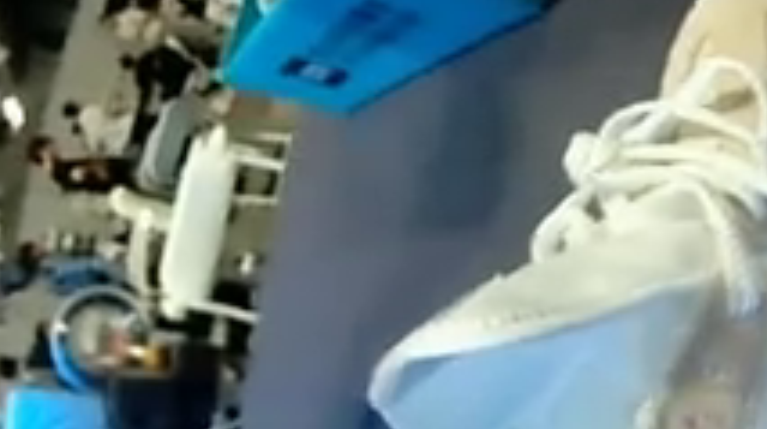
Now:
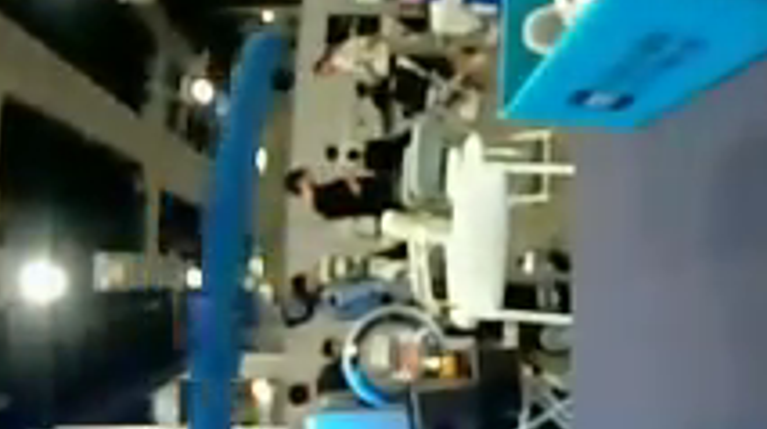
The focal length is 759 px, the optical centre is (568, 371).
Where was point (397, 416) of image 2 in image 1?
[95, 401]
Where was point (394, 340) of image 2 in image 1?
[104, 323]
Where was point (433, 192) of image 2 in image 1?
[169, 179]
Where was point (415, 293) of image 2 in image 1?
[131, 278]
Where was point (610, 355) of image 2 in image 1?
[288, 342]
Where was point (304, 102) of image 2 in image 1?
[70, 66]
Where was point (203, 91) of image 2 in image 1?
out of view
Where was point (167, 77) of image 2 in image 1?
out of view
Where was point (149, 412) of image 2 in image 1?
out of view
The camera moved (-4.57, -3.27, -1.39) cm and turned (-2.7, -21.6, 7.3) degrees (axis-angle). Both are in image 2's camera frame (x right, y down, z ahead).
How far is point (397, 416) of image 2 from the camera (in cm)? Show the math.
Same point in image 1: (95, 401)
Lens distortion: too large to triangulate
Depth by eye ≈ 325.1 cm
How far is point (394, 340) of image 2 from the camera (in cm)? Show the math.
Same point in image 1: (104, 323)
Lens distortion: too large to triangulate
Depth by eye ≈ 329.3 cm
